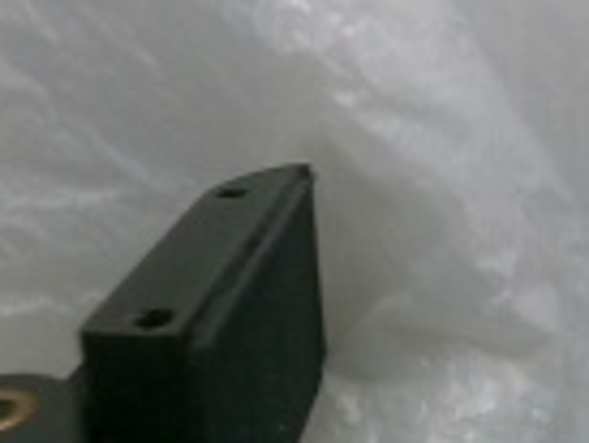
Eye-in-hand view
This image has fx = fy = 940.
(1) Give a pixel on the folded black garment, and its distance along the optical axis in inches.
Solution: Not in this picture.
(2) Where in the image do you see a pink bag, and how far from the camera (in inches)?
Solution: No pink bag in this image.
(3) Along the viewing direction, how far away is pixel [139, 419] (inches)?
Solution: 3.2 in.
